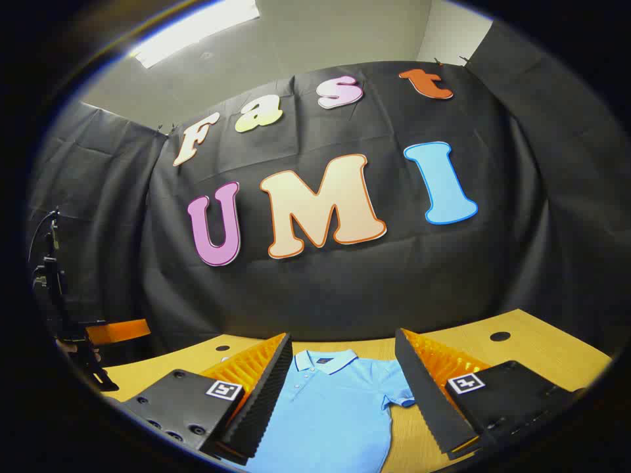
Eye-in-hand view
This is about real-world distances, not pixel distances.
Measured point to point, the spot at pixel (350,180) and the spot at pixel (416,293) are 43cm apart.
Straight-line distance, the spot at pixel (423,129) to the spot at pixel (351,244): 52cm.
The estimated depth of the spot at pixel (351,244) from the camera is 59cm.
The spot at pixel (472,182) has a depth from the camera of 49cm.
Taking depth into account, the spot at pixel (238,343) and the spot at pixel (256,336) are 8cm apart.
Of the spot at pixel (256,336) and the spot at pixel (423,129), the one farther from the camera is the spot at pixel (256,336).
